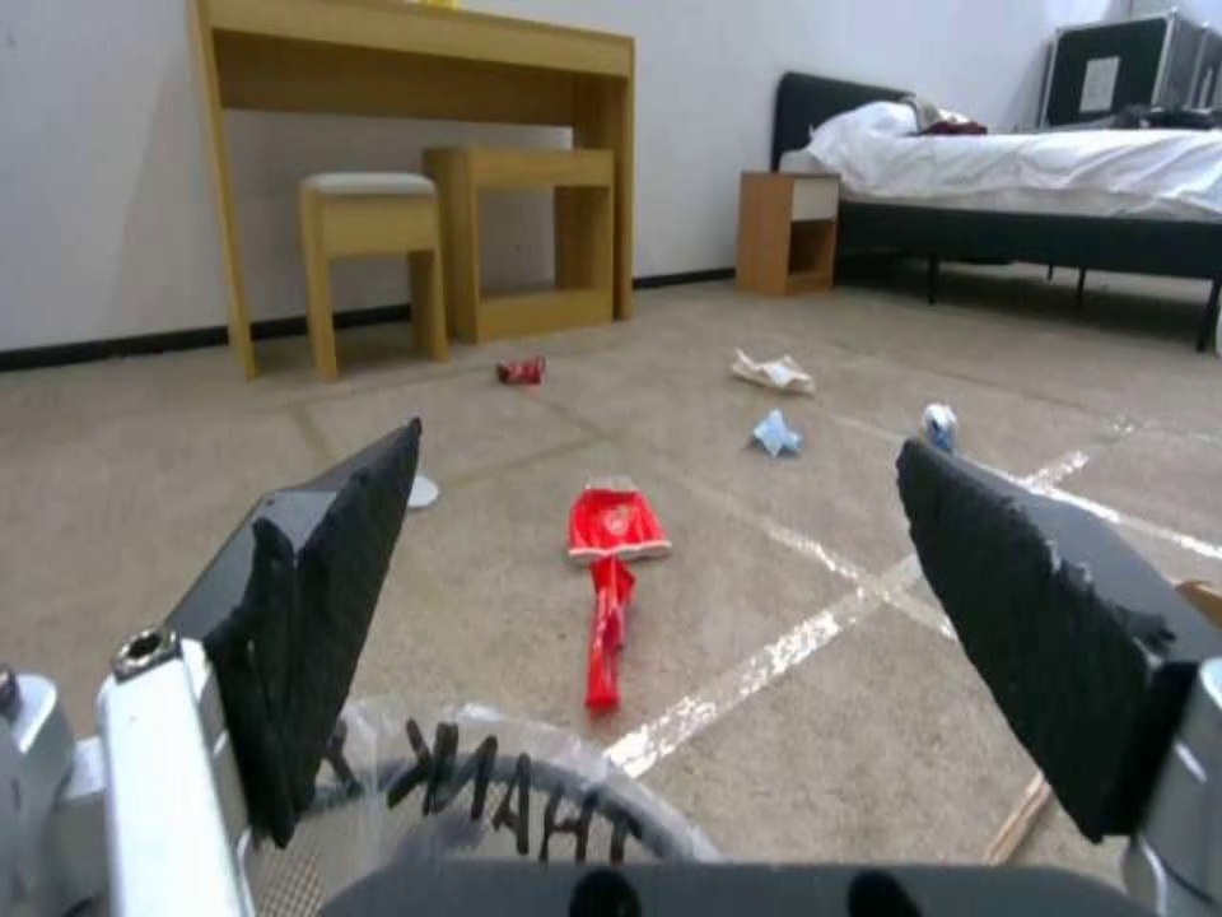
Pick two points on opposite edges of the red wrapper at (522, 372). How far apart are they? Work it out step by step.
True size: about 13.1 cm
Edges: (498, 376), (545, 369)
Size in the image = sqrt((545 - 498)^2 + (376 - 369)^2) = 48 px
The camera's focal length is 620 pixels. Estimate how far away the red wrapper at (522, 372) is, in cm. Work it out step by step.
Depth = focal length * true size / size in the image = 620 * 13.1 / 48 = 169.2 cm
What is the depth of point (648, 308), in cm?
266.4
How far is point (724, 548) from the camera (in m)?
1.01
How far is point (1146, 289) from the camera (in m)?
3.14
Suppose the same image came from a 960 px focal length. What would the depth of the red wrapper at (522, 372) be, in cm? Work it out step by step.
Depth = focal length * true size / size in the image = 960 * 13.1 / 48 = 262.0 cm
